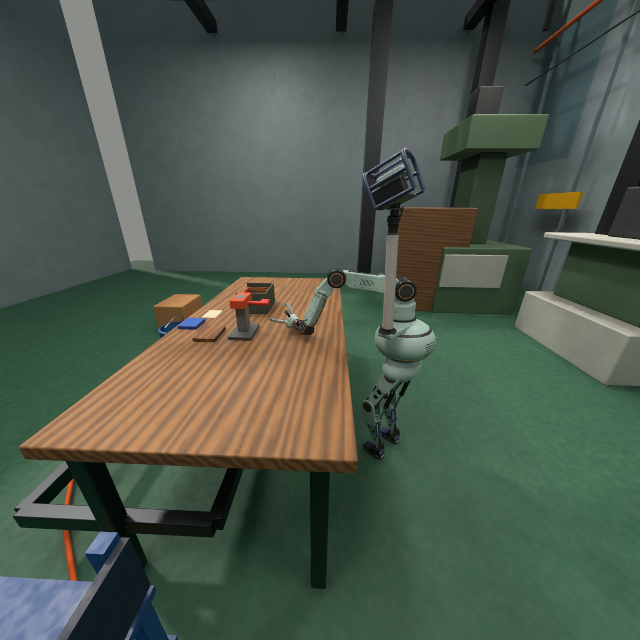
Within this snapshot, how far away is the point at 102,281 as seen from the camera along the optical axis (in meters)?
6.009

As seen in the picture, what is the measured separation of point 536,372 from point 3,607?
3.713 meters

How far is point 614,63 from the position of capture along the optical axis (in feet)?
12.044

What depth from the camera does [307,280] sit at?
9.328 ft

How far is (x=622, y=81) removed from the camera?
12.355 feet

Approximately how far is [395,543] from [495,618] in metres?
0.440

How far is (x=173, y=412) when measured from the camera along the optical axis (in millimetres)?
1002

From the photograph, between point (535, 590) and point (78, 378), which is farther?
point (78, 378)

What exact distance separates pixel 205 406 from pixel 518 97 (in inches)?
312.24

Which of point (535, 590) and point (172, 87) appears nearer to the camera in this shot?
point (535, 590)

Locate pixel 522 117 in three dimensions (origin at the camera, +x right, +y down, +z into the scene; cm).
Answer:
(269.0, -269.0, 350.9)

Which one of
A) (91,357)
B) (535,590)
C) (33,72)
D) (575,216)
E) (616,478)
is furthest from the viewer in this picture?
(33,72)

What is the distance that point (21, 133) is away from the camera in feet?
15.157

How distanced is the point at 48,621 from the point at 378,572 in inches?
48.02

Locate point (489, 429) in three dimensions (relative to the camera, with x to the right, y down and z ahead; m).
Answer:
(1.322, 0.854, 2.060)

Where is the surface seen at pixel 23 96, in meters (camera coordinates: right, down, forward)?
(-5.204, -3.923, 4.637)

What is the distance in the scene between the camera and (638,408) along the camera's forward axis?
2293mm

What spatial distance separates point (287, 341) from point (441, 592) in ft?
4.478

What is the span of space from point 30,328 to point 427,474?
520.0 centimetres

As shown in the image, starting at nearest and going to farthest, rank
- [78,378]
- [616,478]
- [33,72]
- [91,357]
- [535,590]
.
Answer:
[535,590]
[616,478]
[78,378]
[91,357]
[33,72]

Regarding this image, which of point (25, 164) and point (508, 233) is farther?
point (508, 233)

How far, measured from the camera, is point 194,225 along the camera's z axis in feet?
21.714

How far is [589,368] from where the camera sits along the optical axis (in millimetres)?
2729
